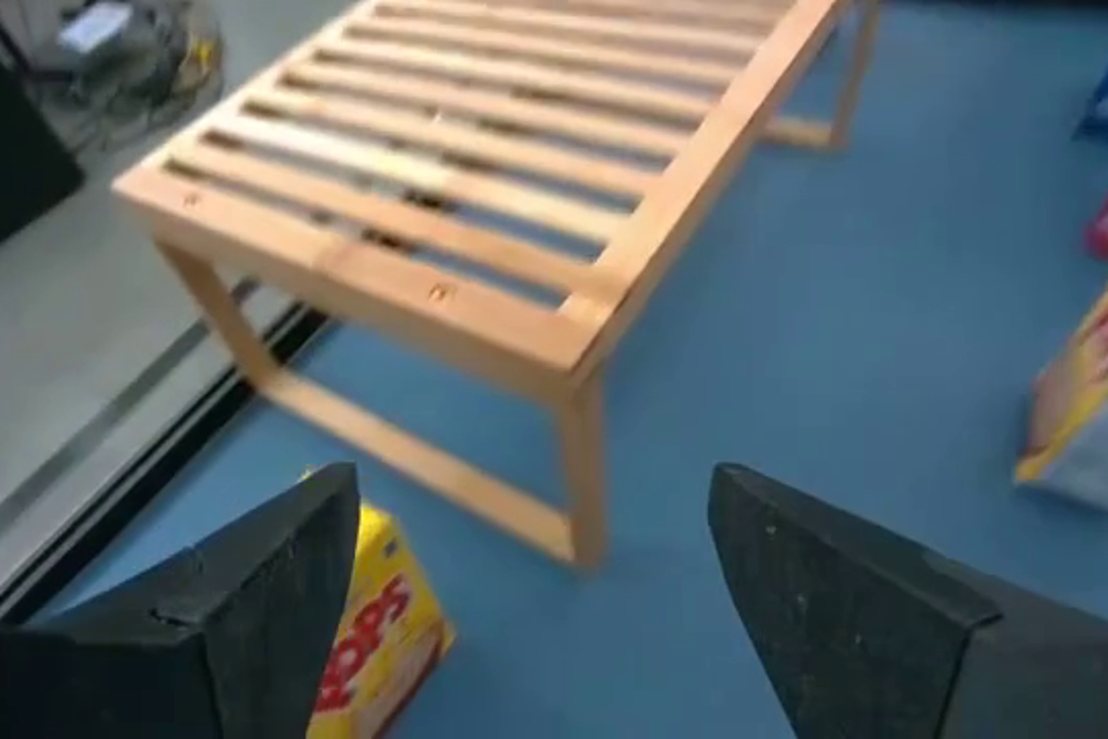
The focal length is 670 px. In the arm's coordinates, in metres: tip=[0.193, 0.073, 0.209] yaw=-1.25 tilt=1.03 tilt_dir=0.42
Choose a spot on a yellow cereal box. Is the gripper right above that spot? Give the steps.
Yellow cereal box: at (1074, 458)
Where the gripper would land: below the image
Error right in the image ≈ 0.220 m
Error up in the image ≈ 0.095 m
Image right, in the arm's axes = (cos(yaw), sin(yaw)) = (cos(-1.25), sin(-1.25)) = (0.315, -0.949)
Image up, in the arm's axes = (-sin(yaw), cos(yaw)) = (0.949, 0.315)
Move = error right * image right + error up * image up = 0.220 * (0.315, -0.949) + 0.095 * (0.949, 0.315) = (0.159, -0.179) m
New position = tip + move = (0.193, 0.073) + (0.159, -0.179) = (0.352, -0.106) m
Distance to move = sqrt(0.159^2 + (-0.179)^2) = 0.239 m
Lined up (within 0.02 m)? 0.239 >= 0.02, so no
